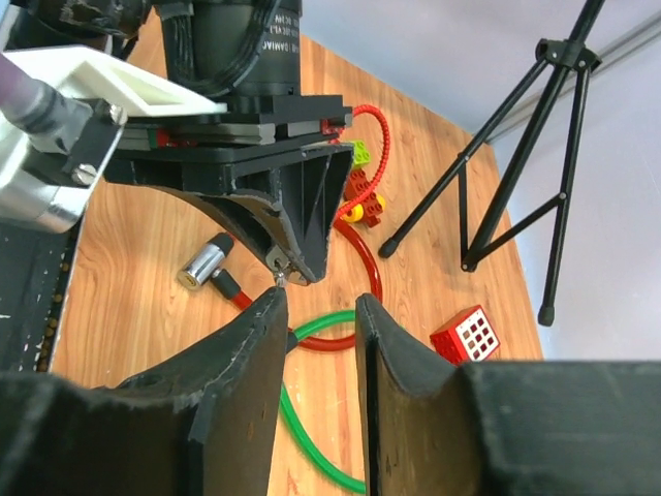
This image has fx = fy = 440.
[request] Okay, the point at (268, 392) versus the point at (293, 105): which one's closer to the camera?
A: the point at (268, 392)
B: the point at (293, 105)
[reply] A
[request] How far back from the lens is the point at (270, 379)?
A: 4.5 inches
B: 2.4 inches
[reply] A
[request] What's the depth to the point at (176, 213)?
A: 29.0 inches
B: 16.6 inches
[reply] B
[request] What's the camera depth reading for the point at (488, 323)?
A: 14.9 inches
B: 24.0 inches
[reply] B
[request] Along the viewing direction, how far away is the point at (410, 134)?
A: 63.4 inches
B: 303.3 inches
C: 138.7 inches
D: 29.0 inches
[reply] D
[request] how far away is the point at (309, 261) from the camera in this shot
A: 80.9 inches
B: 9.4 inches
C: 39.5 inches
D: 19.3 inches
[reply] B
